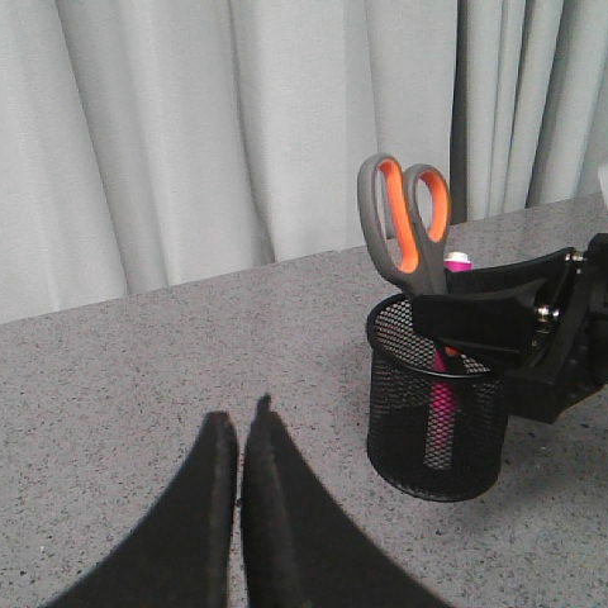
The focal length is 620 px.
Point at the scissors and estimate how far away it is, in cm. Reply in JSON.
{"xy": [419, 272], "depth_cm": 32.2}
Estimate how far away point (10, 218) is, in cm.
54.4
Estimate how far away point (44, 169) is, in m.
0.502
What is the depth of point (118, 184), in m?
0.573
